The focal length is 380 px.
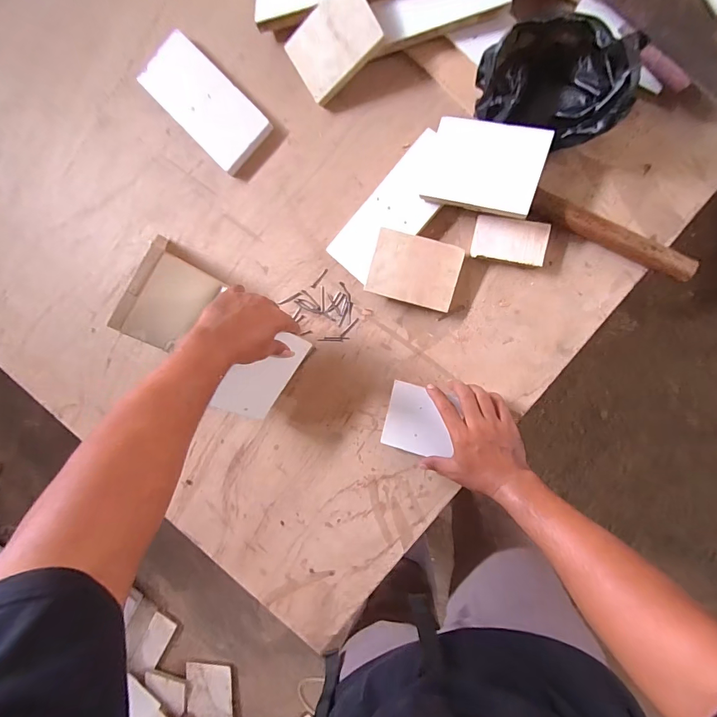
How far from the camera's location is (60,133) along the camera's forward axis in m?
0.636

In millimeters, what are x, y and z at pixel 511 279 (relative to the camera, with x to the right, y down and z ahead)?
(219, -113, 548)

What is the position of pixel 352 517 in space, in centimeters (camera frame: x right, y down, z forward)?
(-1.0, 25.1, 60.1)

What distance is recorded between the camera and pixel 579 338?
0.532 m

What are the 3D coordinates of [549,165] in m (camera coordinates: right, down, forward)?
(0.262, -0.265, 0.524)

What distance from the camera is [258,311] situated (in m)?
0.456

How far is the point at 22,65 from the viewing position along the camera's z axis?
0.637 m

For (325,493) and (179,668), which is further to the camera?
(179,668)

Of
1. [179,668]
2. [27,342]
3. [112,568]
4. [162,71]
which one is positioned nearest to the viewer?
[112,568]

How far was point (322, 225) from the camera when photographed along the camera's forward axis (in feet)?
1.930

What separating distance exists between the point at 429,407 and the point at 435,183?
318 millimetres

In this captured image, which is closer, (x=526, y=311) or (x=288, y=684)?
(x=526, y=311)

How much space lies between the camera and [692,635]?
11.91 inches

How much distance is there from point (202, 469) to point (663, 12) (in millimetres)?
893

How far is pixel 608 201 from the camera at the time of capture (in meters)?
0.520

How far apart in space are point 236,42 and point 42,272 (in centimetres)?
49.9

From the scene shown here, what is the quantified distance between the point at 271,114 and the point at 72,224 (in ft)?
1.268

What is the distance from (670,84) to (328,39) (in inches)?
17.44

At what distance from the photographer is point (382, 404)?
58.9 cm

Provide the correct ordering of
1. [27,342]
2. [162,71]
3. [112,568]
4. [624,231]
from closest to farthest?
[112,568]
[624,231]
[162,71]
[27,342]

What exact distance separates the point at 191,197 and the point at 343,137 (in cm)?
26.0

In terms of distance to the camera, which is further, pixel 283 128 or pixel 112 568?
pixel 283 128

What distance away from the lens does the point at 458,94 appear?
1.777 feet
